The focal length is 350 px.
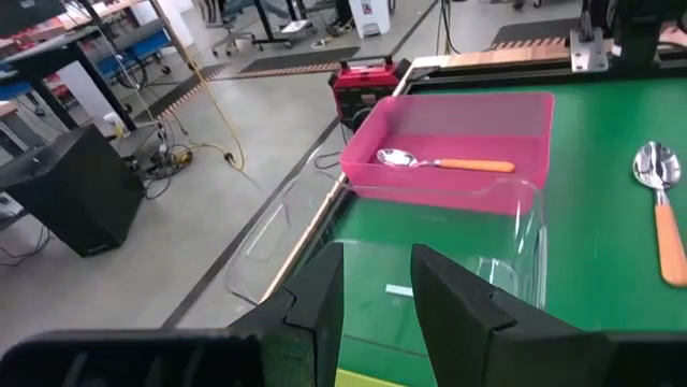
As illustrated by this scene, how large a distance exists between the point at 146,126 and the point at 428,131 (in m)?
3.229

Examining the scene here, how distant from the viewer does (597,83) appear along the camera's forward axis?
556 mm

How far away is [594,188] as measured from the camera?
0.401 metres

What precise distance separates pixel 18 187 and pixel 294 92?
2040mm

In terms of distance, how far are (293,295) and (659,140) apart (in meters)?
0.548

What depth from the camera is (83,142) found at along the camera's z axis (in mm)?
2006

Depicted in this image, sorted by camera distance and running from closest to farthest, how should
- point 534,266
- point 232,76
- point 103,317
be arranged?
point 534,266 < point 103,317 < point 232,76

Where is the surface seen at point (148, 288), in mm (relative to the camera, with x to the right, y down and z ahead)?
(-999, 463, 1741)

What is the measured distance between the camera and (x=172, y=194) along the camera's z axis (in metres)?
2.394

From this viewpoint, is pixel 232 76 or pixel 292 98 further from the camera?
pixel 232 76

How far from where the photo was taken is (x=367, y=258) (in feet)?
1.342

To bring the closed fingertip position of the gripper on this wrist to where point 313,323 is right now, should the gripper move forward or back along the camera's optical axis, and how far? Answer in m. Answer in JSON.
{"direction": "back", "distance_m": 0.050}

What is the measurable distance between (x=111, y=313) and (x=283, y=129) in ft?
5.278

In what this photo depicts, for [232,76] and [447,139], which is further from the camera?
[232,76]

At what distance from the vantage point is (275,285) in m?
0.393

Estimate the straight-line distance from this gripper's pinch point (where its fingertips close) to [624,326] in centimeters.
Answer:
29.2

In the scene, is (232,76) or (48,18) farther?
(232,76)

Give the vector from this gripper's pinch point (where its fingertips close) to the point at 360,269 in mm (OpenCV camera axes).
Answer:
(6, 64, 291)

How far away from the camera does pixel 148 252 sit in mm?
1972

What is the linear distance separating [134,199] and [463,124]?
2.429 m

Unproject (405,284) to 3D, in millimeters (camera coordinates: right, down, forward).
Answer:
(62, 92, 367)

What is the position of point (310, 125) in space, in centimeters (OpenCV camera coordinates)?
(-26.8, -53.4, 260.6)

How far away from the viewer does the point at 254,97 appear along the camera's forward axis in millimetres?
3300

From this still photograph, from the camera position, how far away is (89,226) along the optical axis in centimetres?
195.9

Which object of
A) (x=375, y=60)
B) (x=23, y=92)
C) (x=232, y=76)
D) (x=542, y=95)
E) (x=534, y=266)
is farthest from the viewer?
(x=232, y=76)

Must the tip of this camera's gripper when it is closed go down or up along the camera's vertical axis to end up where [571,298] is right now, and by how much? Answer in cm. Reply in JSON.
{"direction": "down", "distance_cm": 7.2}

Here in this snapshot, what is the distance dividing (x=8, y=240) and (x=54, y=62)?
50.77 inches
